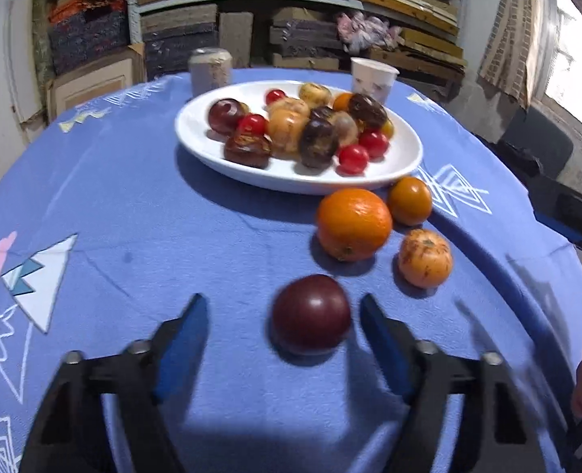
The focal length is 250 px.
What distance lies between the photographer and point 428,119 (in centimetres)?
37.4

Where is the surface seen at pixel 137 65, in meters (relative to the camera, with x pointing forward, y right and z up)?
(0.811, -0.735, 0.829)

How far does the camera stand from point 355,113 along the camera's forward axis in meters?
0.20

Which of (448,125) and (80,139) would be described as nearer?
(80,139)

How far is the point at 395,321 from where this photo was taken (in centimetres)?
8.7

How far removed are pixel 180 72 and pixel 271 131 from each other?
48.50 inches

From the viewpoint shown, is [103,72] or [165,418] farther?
[103,72]

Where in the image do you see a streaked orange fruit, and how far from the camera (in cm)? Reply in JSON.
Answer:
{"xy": [425, 257], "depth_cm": 13.1}

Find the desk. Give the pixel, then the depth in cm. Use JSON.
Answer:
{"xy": [144, 227], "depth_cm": 16.2}

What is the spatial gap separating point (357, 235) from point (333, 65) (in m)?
1.35

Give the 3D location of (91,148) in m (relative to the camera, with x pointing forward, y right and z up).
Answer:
(0.237, -0.268, 0.118)

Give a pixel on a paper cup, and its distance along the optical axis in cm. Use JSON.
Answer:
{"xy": [374, 78], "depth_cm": 28.7}

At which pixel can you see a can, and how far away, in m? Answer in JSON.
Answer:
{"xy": [209, 70], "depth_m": 0.277}

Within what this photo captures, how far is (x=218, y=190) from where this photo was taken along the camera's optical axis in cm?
19.3

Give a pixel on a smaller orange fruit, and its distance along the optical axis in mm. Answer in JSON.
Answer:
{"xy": [409, 200], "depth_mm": 166}

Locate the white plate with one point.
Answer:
[205, 146]

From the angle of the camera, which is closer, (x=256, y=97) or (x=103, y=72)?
(x=256, y=97)

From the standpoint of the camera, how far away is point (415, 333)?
126 mm

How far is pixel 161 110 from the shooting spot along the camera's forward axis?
0.31 m

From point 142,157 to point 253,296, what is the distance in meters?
0.20

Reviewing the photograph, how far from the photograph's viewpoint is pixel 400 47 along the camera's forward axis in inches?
37.76

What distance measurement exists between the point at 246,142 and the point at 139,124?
8.60 inches

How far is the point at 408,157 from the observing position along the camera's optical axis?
213 millimetres
